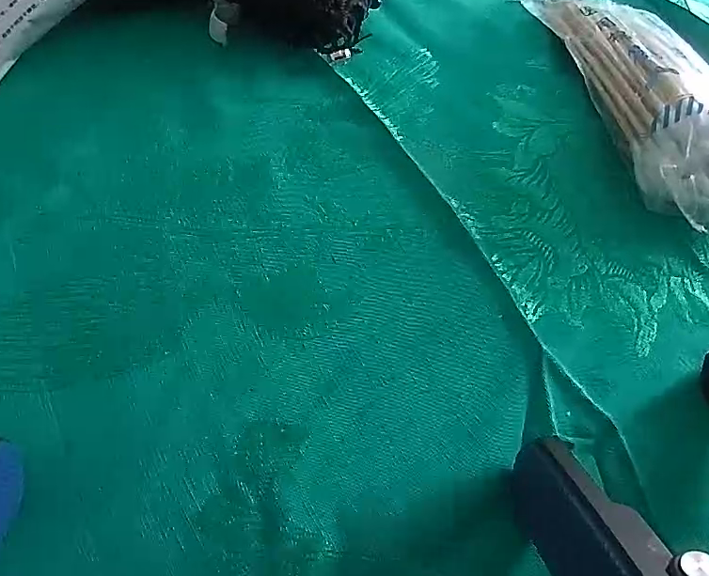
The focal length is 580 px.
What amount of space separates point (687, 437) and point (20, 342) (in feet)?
0.538

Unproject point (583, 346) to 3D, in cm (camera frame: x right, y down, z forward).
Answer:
(5.8, 1.5, 13.7)

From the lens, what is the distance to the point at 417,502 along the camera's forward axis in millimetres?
112

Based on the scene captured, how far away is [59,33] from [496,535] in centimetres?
22.1

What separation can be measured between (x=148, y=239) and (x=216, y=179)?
1.04 inches

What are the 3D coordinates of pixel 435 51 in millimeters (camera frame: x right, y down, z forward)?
(32, -87, 203)

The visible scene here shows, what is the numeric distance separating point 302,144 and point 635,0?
23.1cm

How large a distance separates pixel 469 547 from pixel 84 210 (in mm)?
125

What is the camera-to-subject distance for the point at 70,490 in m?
0.102

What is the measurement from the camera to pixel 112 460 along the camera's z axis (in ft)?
0.352

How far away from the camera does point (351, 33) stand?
182mm

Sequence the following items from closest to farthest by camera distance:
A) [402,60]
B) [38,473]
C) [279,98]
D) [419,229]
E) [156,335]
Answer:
[38,473] → [156,335] → [419,229] → [279,98] → [402,60]

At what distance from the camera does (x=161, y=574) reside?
96 mm

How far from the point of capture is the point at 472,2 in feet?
0.760

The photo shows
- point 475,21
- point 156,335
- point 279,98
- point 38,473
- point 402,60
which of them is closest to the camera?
point 38,473

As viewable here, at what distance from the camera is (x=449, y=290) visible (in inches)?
5.59

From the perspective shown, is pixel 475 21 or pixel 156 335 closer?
pixel 156 335

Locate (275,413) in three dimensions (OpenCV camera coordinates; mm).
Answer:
(-16, 26, 119)

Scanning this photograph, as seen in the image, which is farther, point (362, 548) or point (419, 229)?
point (419, 229)

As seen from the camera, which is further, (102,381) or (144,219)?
(144,219)

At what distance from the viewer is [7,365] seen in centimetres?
11.4

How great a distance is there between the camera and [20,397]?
11.1cm

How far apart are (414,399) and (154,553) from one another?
0.063 metres
